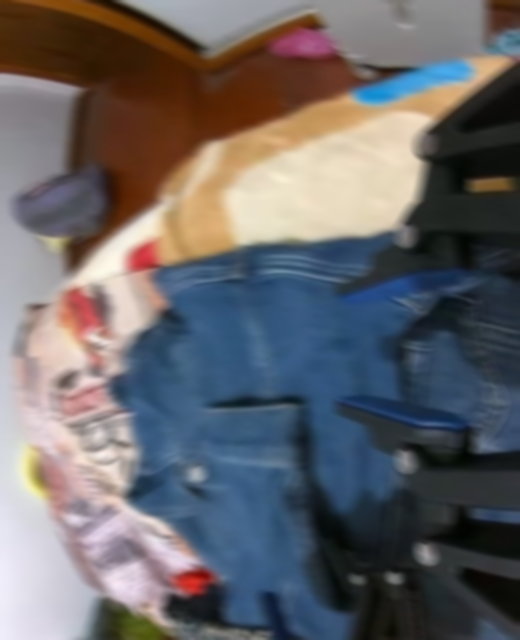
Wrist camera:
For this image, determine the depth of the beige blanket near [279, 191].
9.1 in.
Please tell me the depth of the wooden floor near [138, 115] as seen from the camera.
44.0 in.
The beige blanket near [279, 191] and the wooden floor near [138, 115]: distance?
53.1 in.
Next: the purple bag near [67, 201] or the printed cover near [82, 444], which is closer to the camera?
The printed cover.
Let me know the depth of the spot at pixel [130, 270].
15.3 in.
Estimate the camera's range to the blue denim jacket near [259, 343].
9.4 in.
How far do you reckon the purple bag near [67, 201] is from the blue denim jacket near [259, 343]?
52.0 in.
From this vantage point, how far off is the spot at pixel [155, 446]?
12.6 in.
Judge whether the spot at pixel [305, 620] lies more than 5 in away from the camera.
Yes.
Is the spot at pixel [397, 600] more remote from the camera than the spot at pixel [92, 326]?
No.
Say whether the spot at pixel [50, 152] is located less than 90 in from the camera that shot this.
Yes.
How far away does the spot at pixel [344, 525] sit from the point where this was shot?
7.8 in.
